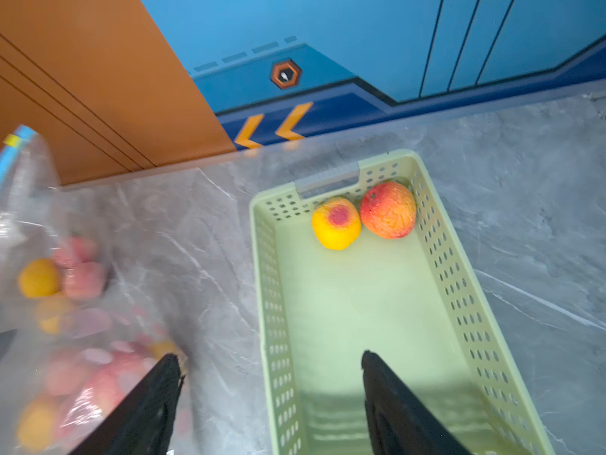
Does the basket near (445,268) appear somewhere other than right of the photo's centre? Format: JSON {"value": "no"}
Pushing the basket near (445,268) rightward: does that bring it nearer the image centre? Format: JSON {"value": "no"}
